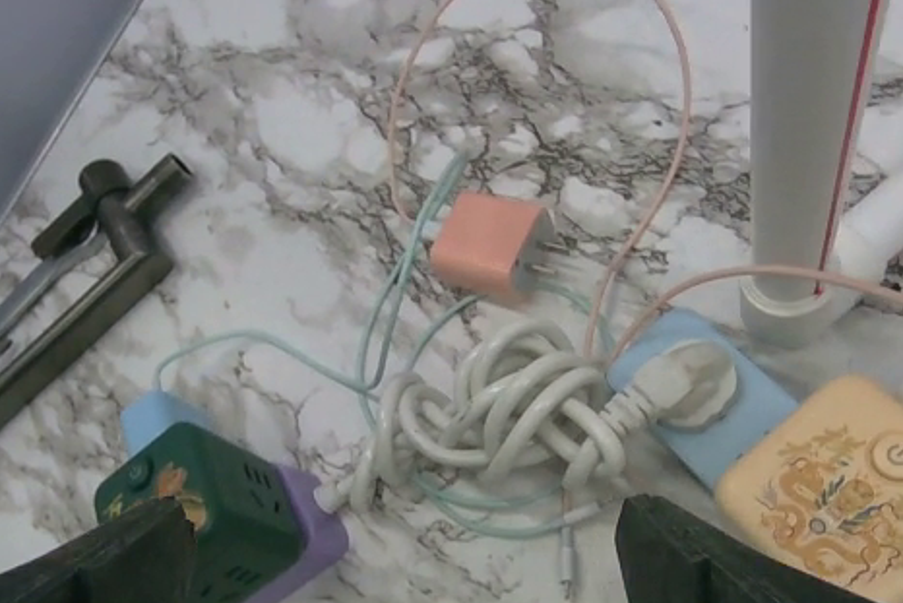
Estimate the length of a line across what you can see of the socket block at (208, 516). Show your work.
Physical size ≈ 7.4 cm
Opposite edges: (144, 448), (269, 580)
Apparent size = √((269 − 144)² + (580 − 448)²) = 182 px
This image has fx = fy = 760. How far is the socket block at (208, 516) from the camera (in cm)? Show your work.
Distance from the camera = focal length × physical size / apparent size = 760 × 7.4 / 182 = 30.9 cm
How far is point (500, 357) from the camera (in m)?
0.289
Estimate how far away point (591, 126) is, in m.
0.368
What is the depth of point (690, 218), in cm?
33.7
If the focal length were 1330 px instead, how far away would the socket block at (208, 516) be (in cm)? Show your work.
Distance from the camera = focal length × physical size / apparent size = 1330 × 7.4 / 182 = 54.1 cm
